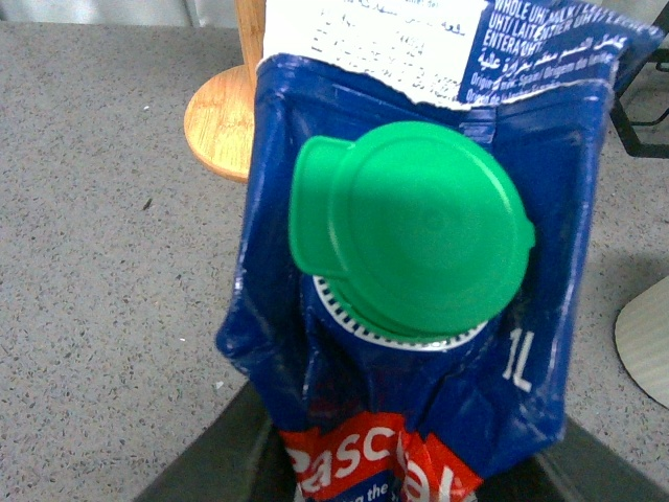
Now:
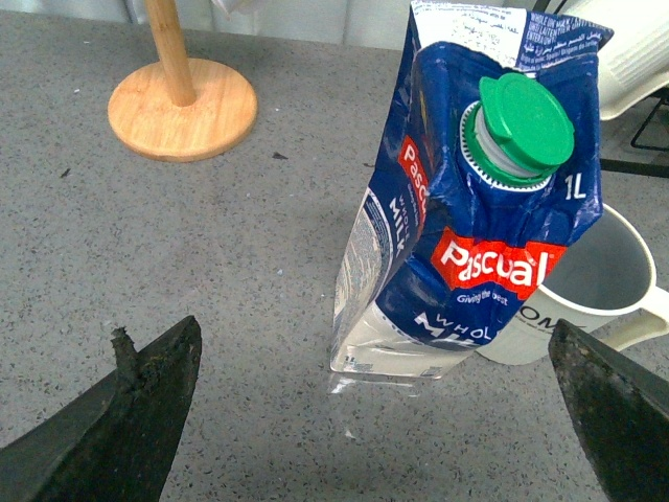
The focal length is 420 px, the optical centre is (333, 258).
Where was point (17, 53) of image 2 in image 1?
[79, 71]
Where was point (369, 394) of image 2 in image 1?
hidden
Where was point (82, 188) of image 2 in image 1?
[167, 221]
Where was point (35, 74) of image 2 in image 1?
[100, 92]
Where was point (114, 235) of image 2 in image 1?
[211, 276]
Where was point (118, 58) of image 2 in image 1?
[185, 66]
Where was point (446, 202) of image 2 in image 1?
moved
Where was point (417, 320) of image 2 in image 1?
out of view
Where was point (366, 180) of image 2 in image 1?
hidden
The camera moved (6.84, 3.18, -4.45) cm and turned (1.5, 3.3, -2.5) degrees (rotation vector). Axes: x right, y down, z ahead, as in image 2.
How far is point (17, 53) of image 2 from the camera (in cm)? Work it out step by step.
Match in image 1: (79, 71)
Lens distortion: small
Without the rotation = (79, 71) rotated by (-1.5, -3.3, 2.5) degrees = (57, 66)
Shift in x = 57 − 17 = 40 px
Pixels from centre = 57 − 333 = -276 px
Depth = (focal length × move right − pixels from centre × move ahead) ÷ shift = (420 × 6.84 − (-276) × (-4.45)) ÷ 40 = (2872.8 − 1228.2) ÷ 40 = 1644.6 ÷ 40 = 41.1 cm
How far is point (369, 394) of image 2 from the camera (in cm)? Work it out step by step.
Match in image 1: hidden, so can't triangulate
Depth by eye ≈ 26.6 cm
